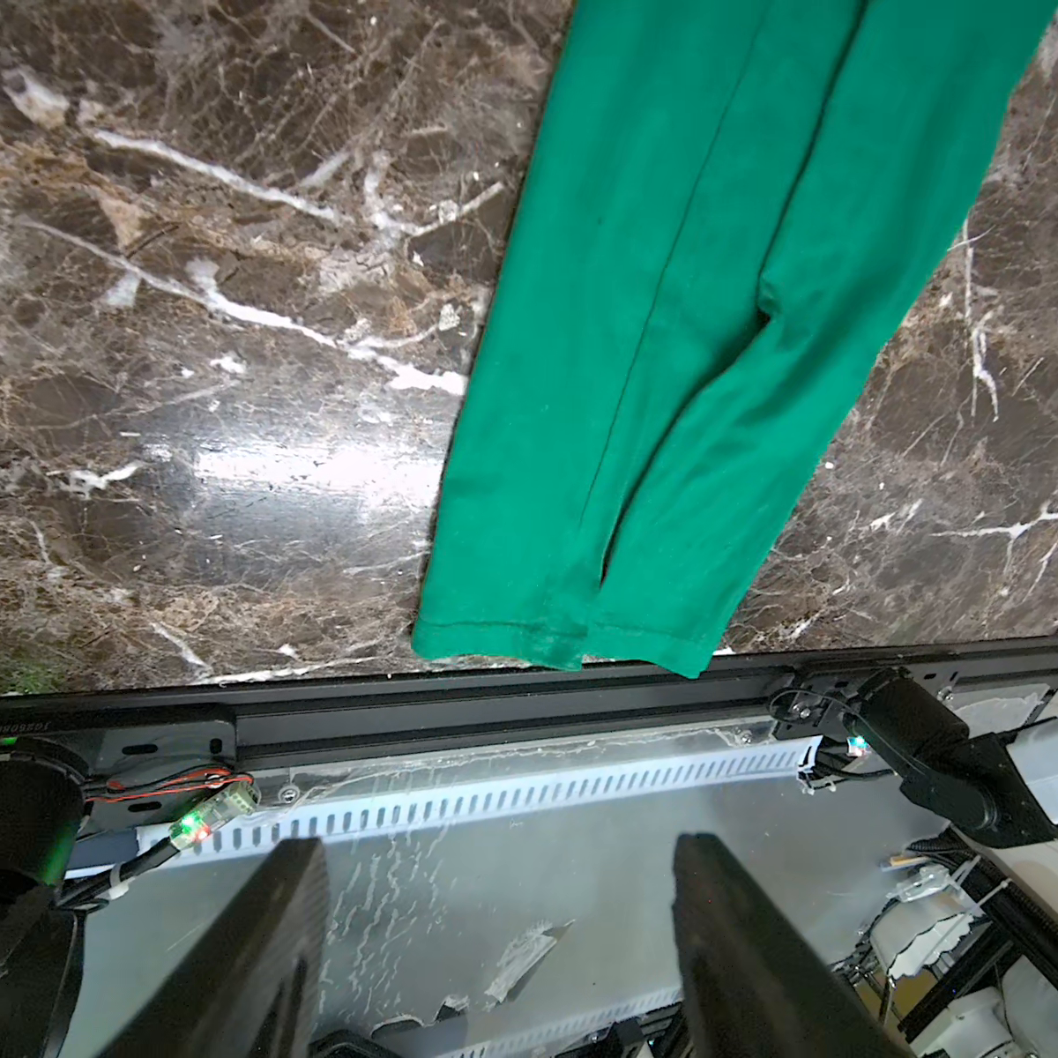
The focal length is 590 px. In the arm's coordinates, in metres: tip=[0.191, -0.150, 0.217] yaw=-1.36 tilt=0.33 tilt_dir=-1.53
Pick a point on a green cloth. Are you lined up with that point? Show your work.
Green cloth: pixel (770, 141)
Going straight down, the gripper lands at: (345, 415)
Offset right in the image: about 0.201 m
Offset up in the image: about 0.099 m
Image right, in the arm's axes = (cos(yaw), sin(yaw)) = (cos(-1.36), sin(-1.36)) = (0.209, -0.978)
Image up, in the arm's axes = (-sin(yaw), cos(yaw)) = (0.978, 0.209)
Move = offset right * image right + offset up * image up = 0.201 * (0.209, -0.978) + 0.099 * (0.978, 0.209) = (0.139, -0.176) m
Target = tip + move = (0.191, -0.150) + (0.139, -0.176) = (0.330, -0.326) m
Distance to move = sqrt(0.139^2 + (-0.176)^2) = 0.224 m
Lined up (within 0.02 m)? 0.224 >= 0.02, so no
